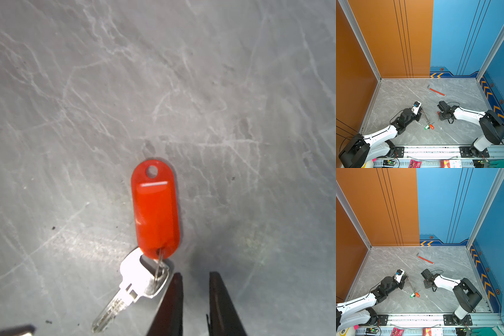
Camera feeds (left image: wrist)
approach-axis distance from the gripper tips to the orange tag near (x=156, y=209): 0.020m
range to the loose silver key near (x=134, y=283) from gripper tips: 0.035m
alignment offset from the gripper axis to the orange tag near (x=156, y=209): 0.019m left, 0.025m up
